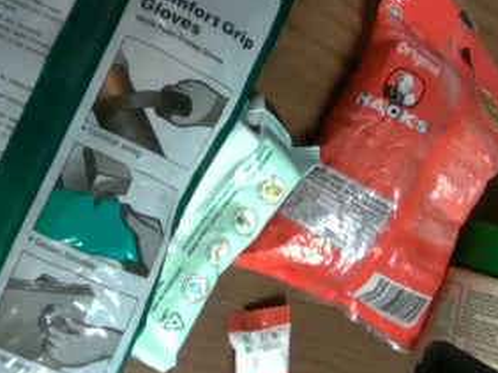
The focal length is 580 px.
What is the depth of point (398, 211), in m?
0.267
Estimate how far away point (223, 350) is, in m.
0.289
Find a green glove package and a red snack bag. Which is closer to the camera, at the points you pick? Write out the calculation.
Green glove package: pixel (99, 25), depth ≈ 23.1 cm
Red snack bag: pixel (430, 124), depth ≈ 26.2 cm
Comparison: 23.1 < 26.2
Closer to the camera: green glove package
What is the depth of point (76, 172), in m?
0.228
